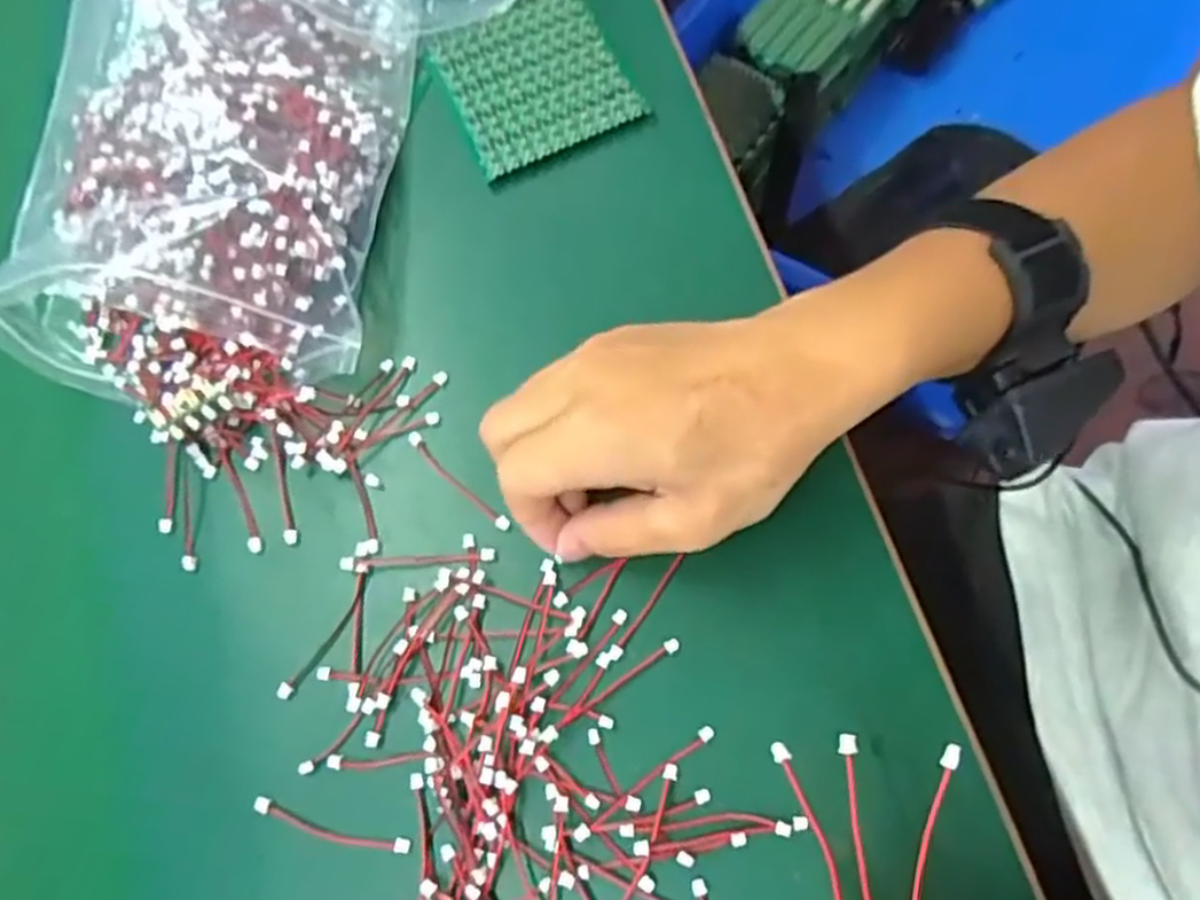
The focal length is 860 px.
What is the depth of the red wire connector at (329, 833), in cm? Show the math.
Opposite edges: (253, 806), (409, 853)
Real span ~ 5.7 cm
Apparent span = sqrt((409 - 253)**2 + (853 - 806)**2) = 163 px
Depth = focal length * real span / apparent span = 860 * 5.7 / 163 = 30.1 cm
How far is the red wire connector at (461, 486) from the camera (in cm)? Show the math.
Opposite edges: (407, 434), (508, 530)
Real span ~ 5.5 cm
Apparent span = sqrt((508 - 407)**2 + (530 - 434)**2) = 139 px
Depth = focal length * real span / apparent span = 860 * 5.5 / 139 = 34.0 cm
